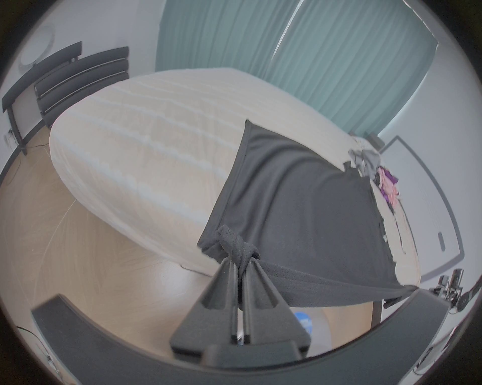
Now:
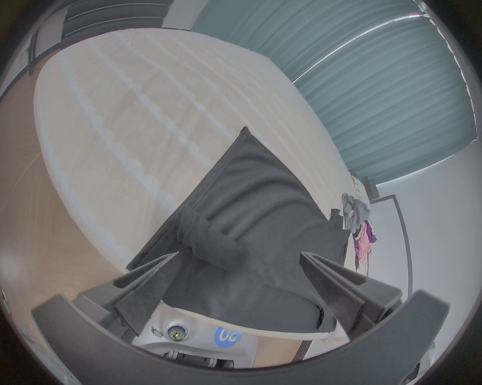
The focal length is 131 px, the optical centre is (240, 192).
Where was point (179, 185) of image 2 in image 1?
[222, 161]
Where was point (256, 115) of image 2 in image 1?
[249, 111]
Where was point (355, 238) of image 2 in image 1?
[378, 186]
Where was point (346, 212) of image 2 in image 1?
[359, 164]
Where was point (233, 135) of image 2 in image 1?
[241, 127]
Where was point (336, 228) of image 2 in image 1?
[354, 176]
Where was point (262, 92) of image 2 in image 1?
[245, 95]
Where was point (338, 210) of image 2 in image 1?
[349, 162]
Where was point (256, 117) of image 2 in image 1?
[250, 112]
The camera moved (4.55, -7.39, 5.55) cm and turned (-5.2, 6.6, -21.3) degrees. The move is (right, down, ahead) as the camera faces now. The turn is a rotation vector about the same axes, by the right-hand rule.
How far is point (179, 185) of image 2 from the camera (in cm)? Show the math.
Match in image 1: (222, 161)
Lens distortion: small
With the camera's turn undone = (222, 161) rotated by (5.2, -6.6, 21.3) degrees = (221, 140)
Shift in y = 140 − 185 = -45 px
Pixels from centre = 140 − 192 = -52 px
Depth = (focal length × move down − pixels from centre × move ahead) ÷ shift = (131 × (-7.39) − (-52) × 5.55) ÷ (-45) = (-968.09 − (-288.6)) ÷ (-45) = -679.49 ÷ (-45) = 15.1 cm
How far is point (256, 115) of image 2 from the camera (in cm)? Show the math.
Match in image 1: (249, 111)
Lens distortion: too large to triangulate
Depth ≈ 30.0 cm
